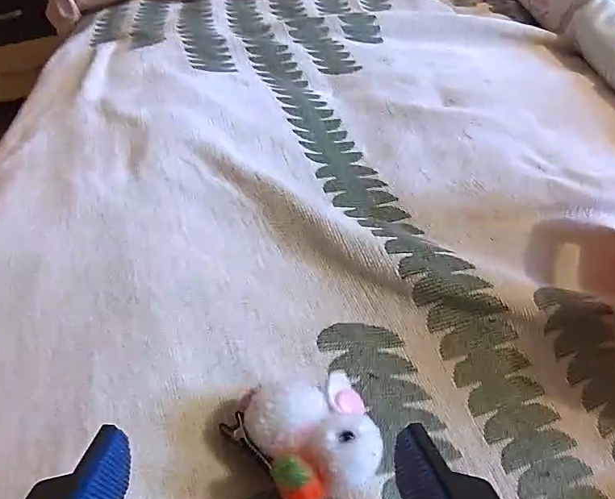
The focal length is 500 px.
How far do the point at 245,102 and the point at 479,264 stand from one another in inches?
9.38

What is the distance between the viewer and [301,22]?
56.3 centimetres

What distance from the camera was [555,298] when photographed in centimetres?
25.3

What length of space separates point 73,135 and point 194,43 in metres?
0.20

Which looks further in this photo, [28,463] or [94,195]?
[94,195]

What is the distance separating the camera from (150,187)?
310 mm

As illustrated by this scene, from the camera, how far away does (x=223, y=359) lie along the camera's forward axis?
0.22 meters

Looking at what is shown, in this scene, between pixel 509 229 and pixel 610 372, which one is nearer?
pixel 610 372

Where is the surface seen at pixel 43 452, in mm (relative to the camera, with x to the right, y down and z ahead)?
(-112, 86, 179)

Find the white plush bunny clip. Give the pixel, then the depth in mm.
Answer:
[315,435], 171 mm

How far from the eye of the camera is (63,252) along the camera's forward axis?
268mm

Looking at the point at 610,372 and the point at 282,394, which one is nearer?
the point at 282,394

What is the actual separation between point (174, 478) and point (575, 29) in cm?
73.2

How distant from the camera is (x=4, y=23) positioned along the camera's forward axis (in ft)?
3.32

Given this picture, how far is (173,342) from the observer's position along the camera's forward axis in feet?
0.74

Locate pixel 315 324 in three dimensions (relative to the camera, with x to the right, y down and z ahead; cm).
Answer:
(0.4, 3.8, 25.0)

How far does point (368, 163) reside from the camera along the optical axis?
363mm

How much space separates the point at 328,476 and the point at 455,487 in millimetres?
89
